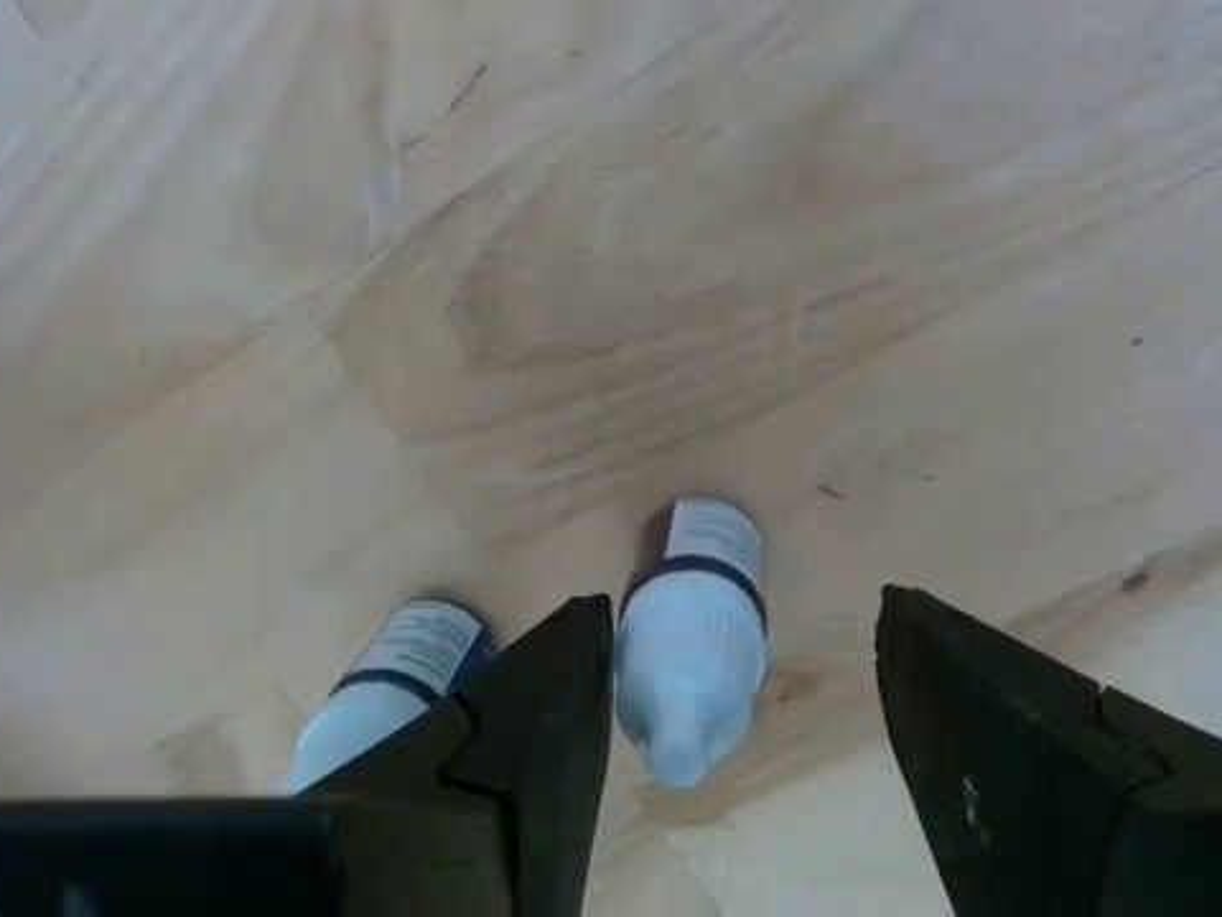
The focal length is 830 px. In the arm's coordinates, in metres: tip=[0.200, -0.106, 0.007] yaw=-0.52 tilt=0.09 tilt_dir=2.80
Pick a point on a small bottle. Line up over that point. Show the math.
Small bottle: pixel (691, 640)
Where the gripper would land: (737, 610)
Gap right in the picture ≈ -0.005 m
Gap up in the picture ≈ 0.006 m, ignoring height (the point only appears below the landing spot because of the viewpoint)
Picture right, in the arm's axes = (cos(yaw), sin(yaw)) = (cos(-0.52), sin(-0.52)) = (0.868, -0.497)
Picture up, in the arm's axes = (-sin(yaw), cos(yaw)) = (0.497, 0.868)
Move = gap right * picture right + gap up * picture up = -0.005 * (0.868, -0.497) + 0.006 * (0.497, 0.868) = (-0.001, 0.008) m
Target = tip + move = (0.200, -0.106) + (-0.001, 0.008) = (0.199, -0.098) m
Length of the move = sqrt((-0.001)^2 + 0.008^2) = 0.008 m
Lined up already (within 0.02 m)? 0.008 < 0.02, so yes
